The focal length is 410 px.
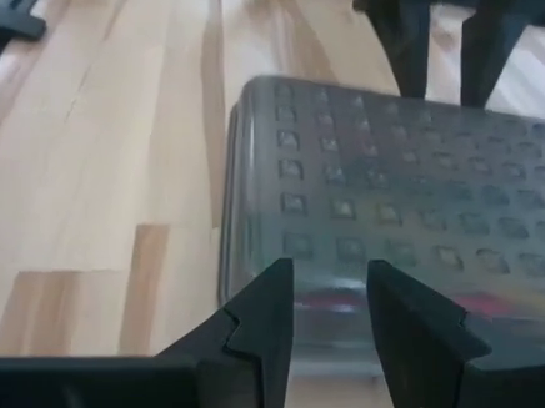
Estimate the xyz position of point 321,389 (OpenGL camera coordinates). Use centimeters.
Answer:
(2.0, -7.3, -15.8)

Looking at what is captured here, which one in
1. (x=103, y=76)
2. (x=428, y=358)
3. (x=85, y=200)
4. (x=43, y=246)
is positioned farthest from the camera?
(x=103, y=76)

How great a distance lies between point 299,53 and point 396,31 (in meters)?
0.138

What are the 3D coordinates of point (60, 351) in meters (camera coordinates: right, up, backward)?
(-0.078, -0.054, -0.153)

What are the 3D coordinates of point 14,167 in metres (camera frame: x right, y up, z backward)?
(-0.128, 0.018, -0.209)

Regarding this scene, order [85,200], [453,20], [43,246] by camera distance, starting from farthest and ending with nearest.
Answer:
[453,20] → [85,200] → [43,246]

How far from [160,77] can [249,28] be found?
11.5 centimetres

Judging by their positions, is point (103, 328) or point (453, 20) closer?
point (103, 328)

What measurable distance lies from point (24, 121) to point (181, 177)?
0.311 ft

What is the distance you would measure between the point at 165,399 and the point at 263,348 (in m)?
0.028

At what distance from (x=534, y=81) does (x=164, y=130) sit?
1.219ft

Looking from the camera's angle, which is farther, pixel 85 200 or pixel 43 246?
pixel 85 200

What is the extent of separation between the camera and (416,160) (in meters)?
0.167

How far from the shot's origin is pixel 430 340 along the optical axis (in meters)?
0.067

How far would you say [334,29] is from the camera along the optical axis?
1.276 ft

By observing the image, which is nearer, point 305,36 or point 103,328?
point 103,328

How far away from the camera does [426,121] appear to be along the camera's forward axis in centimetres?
18.8

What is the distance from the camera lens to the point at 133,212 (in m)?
0.201

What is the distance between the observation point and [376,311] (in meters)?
0.095

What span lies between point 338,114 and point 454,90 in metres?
0.224

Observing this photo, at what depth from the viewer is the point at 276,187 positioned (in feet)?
0.477

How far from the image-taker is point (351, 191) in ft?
0.489

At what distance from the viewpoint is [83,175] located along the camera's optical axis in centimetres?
21.2
